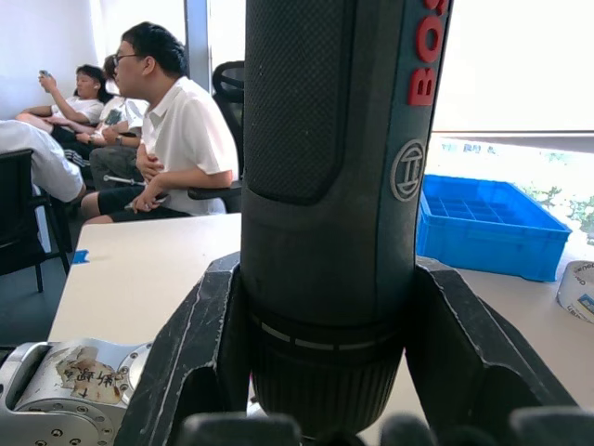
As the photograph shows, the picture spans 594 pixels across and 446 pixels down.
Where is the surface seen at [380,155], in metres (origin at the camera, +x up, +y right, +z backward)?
(0.010, 0.014, -0.061)

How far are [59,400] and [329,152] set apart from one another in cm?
22.3

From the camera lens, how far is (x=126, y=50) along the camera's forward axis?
110.3 centimetres

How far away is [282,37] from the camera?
0.196 feet

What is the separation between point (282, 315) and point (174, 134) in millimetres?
1163

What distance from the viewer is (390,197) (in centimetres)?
6.4

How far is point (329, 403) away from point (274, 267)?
0.107 feet

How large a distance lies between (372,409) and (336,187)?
53 mm

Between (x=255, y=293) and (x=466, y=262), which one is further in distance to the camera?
(x=466, y=262)

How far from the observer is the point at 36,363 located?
0.713 feet

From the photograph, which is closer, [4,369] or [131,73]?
[4,369]

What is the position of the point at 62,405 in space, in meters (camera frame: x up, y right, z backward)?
(-0.103, -0.130, -0.198)

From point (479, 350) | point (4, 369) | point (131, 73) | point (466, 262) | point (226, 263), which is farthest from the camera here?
point (131, 73)

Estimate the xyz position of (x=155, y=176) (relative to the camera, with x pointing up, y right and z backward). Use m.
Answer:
(0.140, -0.477, -1.214)

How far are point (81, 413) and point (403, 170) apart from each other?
0.23 m

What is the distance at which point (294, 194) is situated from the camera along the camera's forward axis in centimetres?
6.4

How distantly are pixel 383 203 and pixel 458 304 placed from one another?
0.076 feet

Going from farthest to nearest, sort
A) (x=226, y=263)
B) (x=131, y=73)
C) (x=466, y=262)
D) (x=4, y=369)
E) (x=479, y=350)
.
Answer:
(x=131, y=73)
(x=466, y=262)
(x=4, y=369)
(x=226, y=263)
(x=479, y=350)

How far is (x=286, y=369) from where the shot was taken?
0.250 ft

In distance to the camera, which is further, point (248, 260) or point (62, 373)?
point (62, 373)

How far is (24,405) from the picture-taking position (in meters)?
0.19

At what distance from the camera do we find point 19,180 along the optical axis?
1.07m

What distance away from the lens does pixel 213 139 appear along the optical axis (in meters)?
1.15
